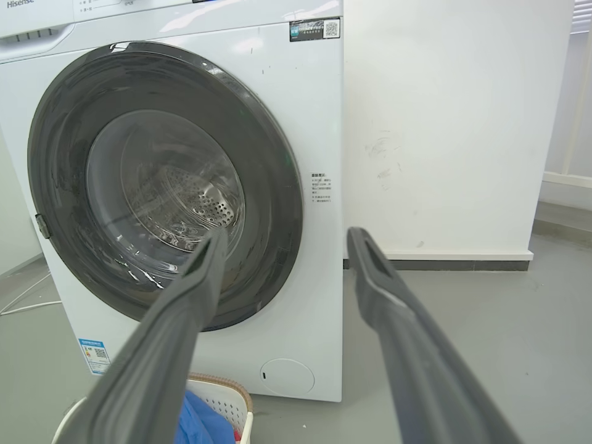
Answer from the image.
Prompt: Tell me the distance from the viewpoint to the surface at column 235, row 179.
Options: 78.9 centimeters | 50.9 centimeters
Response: 50.9 centimeters

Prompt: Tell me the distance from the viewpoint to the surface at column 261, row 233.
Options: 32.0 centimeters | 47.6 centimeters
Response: 47.6 centimeters

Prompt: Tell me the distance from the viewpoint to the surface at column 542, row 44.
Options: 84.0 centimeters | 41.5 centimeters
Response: 84.0 centimeters

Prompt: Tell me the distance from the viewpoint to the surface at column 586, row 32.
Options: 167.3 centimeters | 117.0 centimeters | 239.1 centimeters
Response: 117.0 centimeters

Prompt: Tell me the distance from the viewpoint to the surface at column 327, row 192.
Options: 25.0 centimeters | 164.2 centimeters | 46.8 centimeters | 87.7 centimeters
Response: 46.8 centimeters

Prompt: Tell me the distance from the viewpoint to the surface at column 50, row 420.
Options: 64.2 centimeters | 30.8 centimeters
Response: 64.2 centimeters

